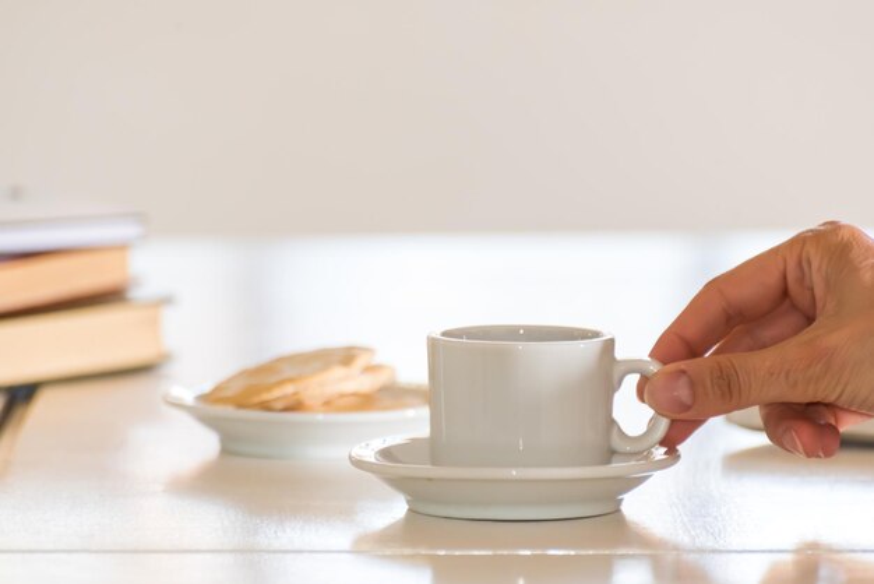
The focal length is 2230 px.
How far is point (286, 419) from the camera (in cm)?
97.2
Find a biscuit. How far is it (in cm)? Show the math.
Location: (291, 376)
Endpoints: (204, 398), (373, 354)
Size in the image = sqrt((373 - 204)^2 + (398 - 354)^2) = 175 px
Actual size: about 7.9 cm
Distance = focal length * actual size / size in the image = 2230 * 7.9 / 175 = 100.7 cm
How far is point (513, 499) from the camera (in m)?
0.83
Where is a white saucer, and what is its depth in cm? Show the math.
Location: (506, 482)
Endpoints: (349, 460), (676, 463)
Size in the image = sqrt((676 - 349)^2 + (463 - 460)^2) = 327 px
Actual size: about 12.3 cm
Distance = focal length * actual size / size in the image = 2230 * 12.3 / 327 = 83.9 cm
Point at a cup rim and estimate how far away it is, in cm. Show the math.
Location: (482, 341)
Endpoints: (427, 336), (612, 336)
Size in the image = 612 - 427 = 185 px
Actual size: about 7.2 cm
Distance = focal length * actual size / size in the image = 2230 * 7.2 / 185 = 86.8 cm
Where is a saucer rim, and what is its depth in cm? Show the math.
Location: (413, 470)
Endpoints: (349, 461), (673, 464)
Size in the image = sqrt((673 - 349)^2 + (464 - 461)^2) = 324 px
Actual size: about 12.1 cm
Distance = focal length * actual size / size in the image = 2230 * 12.1 / 324 = 83.3 cm
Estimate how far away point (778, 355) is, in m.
0.85
